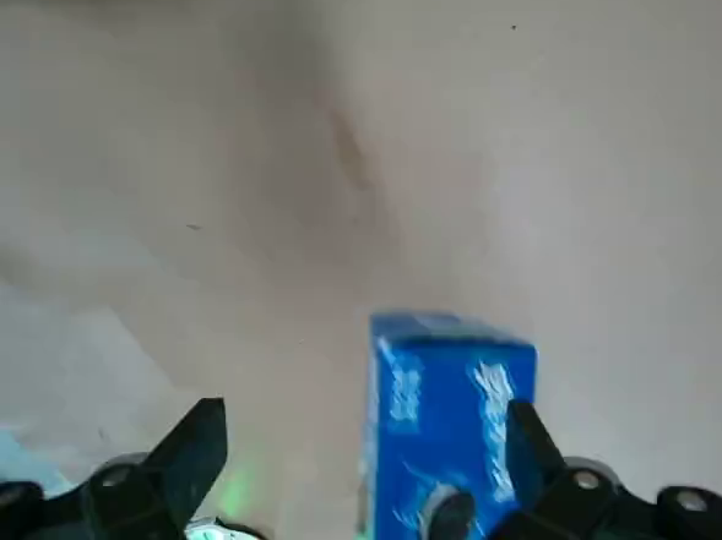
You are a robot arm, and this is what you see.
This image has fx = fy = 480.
Input: how far left or right do the fingers have to go to be in line with the blue packet @ column 445, row 371
Output: 2.8 centimeters to the right
Input: How much more forward travel do the fingers need to be level with the blue packet @ column 445, row 371?
Output: roughly 3.8 centimeters
